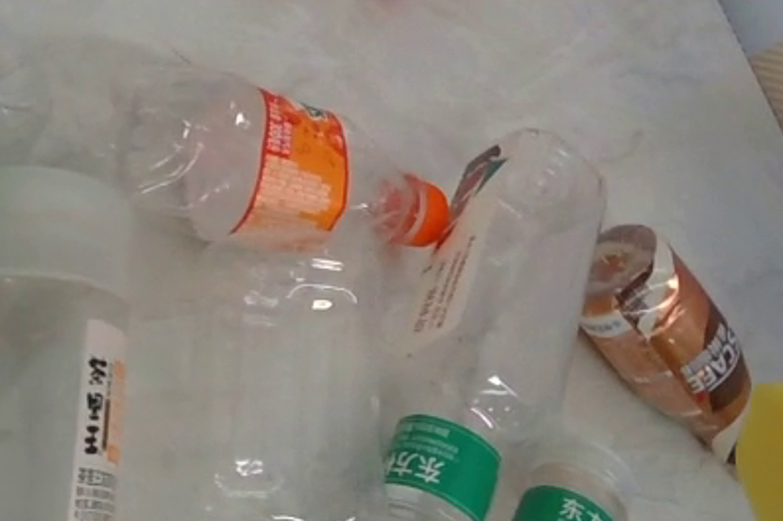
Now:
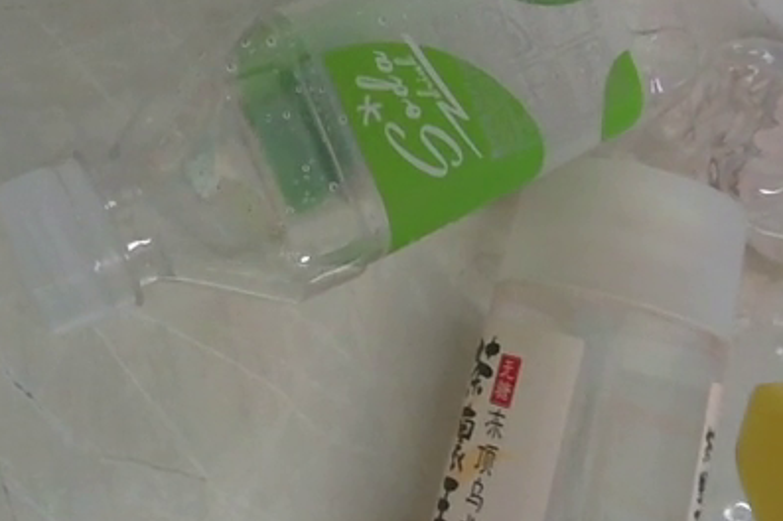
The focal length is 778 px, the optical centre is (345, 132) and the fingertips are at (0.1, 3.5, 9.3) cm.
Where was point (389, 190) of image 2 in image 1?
out of view
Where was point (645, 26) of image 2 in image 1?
out of view
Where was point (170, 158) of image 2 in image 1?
out of view
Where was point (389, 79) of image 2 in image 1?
out of view
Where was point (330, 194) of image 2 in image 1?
out of view
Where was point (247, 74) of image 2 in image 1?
out of view
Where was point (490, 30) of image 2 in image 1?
out of view
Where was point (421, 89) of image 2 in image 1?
out of view
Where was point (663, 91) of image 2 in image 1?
[10, 110]
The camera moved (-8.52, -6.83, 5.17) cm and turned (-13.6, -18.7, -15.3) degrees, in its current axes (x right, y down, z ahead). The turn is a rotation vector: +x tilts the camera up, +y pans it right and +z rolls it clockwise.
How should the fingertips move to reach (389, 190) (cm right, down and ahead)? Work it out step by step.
Match in image 1: out of view, so can't triangulate
Estimated depth: about 15.0 cm
Right of the camera = (x - centre x) * depth / focal length = (389 - 345) * 15.0 / 778 = 0.8 cm
Down from the camera = (y - centre y) * depth / focal length = (190 - 132) * 15.0 / 778 = 1.1 cm
Offset = (right, down, depth) - fingertips = (0.8, 1.1, 15.0) - (0.1, 3.5, 9.3) = (0.7, -2.4, 5.7) cm
Between the fingers? no
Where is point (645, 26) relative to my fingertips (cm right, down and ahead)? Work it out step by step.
Match in image 1: out of view, so can't triangulate
Estimated depth: about 18.1 cm
Right of the camera = (x - centre x) * depth / focal length = (645 - 345) * 18.1 / 778 = 7.0 cm
Down from the camera = (y - centre y) * depth / focal length = (26 - 132) * 18.1 / 778 = -2.5 cm
Offset = (right, down, depth) - fingertips = (7.0, -2.5, 18.1) - (0.1, 3.5, 9.3) = (6.9, -6.0, 8.8) cm
Between the fingers? no
